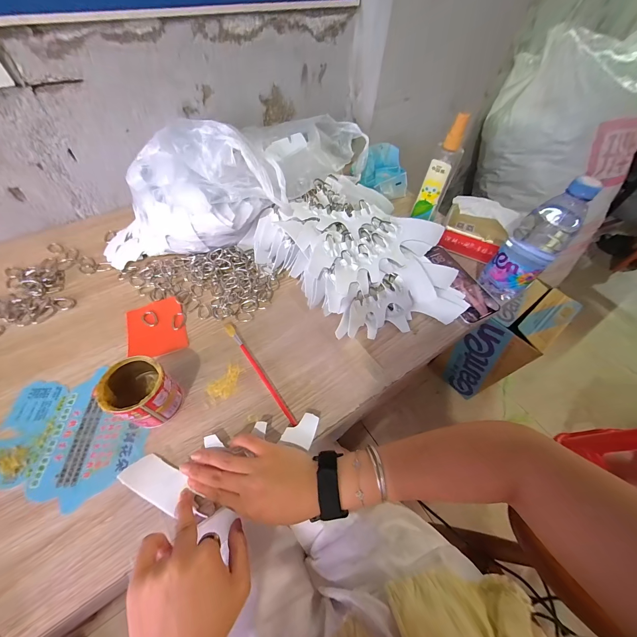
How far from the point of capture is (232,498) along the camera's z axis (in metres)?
0.277

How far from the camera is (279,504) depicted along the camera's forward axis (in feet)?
0.895

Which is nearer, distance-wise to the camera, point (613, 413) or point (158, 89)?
point (158, 89)

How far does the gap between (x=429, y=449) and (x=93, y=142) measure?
0.697m

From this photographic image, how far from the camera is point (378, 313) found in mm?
433

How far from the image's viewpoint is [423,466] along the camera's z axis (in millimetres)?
290

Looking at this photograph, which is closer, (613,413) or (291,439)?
(291,439)

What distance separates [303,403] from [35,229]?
600 mm

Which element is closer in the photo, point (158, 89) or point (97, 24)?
point (97, 24)

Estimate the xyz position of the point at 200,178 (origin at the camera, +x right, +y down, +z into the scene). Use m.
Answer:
(-0.177, -0.210, 0.409)

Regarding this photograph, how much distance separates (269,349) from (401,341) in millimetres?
202

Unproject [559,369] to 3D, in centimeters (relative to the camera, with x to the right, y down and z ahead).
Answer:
(88.2, 18.6, 99.8)

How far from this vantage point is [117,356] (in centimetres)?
38.3

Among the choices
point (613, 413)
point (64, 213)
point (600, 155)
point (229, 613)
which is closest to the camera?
point (229, 613)

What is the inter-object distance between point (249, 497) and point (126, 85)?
25.00 inches

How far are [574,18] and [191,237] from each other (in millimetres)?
1248

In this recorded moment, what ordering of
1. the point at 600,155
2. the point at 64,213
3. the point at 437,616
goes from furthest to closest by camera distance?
1. the point at 600,155
2. the point at 64,213
3. the point at 437,616

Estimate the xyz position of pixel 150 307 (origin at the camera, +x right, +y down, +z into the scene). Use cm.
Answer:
(-26.5, -1.7, 43.0)

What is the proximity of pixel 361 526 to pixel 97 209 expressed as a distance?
0.749 meters

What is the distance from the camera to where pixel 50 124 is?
1.402ft

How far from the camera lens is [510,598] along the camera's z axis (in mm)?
328

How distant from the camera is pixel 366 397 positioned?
368 millimetres

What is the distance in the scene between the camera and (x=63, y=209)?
51.5 cm
